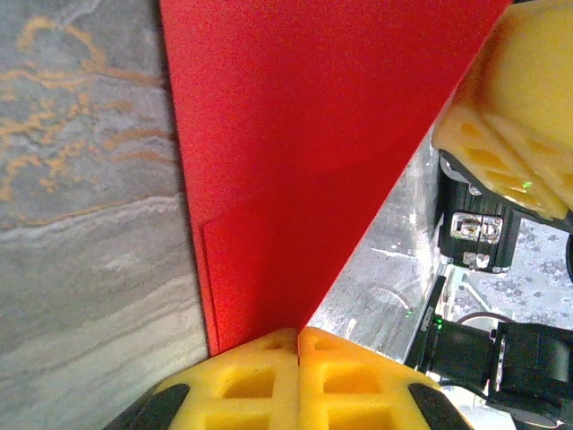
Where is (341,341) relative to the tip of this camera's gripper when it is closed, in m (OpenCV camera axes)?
(0.010, -0.006, -0.013)

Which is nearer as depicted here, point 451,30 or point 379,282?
point 451,30

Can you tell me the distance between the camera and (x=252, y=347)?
7.8cm

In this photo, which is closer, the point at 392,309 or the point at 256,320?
the point at 256,320

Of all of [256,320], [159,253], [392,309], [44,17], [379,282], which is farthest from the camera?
[392,309]

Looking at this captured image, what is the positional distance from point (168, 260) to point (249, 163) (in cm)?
2.4

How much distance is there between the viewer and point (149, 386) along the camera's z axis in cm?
6.3

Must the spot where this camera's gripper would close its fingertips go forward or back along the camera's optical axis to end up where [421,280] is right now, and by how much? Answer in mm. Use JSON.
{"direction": "forward", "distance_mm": 242}

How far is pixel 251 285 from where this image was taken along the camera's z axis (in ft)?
0.258

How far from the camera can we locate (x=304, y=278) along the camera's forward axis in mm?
84

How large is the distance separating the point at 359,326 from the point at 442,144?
116mm

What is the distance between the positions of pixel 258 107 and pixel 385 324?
0.651ft

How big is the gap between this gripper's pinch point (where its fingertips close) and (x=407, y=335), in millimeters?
260

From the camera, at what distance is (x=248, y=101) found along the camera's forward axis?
0.067m

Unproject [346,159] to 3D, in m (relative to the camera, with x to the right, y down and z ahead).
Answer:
(0.012, -0.012, 0.077)

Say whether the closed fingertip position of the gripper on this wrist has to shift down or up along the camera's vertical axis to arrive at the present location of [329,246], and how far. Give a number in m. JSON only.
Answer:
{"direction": "up", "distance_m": 0.028}

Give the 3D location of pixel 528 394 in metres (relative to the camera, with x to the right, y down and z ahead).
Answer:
(0.219, 0.165, 0.319)

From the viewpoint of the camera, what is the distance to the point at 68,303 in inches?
1.90

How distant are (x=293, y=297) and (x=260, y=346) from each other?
0.044 feet

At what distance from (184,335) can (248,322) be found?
0.016m

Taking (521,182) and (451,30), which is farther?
(521,182)

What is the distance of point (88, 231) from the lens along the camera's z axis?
49 mm

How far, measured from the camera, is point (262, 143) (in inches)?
2.82

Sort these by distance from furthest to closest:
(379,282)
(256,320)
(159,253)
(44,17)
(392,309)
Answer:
(392,309), (379,282), (256,320), (159,253), (44,17)

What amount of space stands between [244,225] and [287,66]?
3.3 centimetres

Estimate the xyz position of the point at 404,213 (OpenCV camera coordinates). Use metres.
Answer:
(0.072, -0.001, 0.222)

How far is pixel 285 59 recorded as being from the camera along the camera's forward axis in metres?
0.067
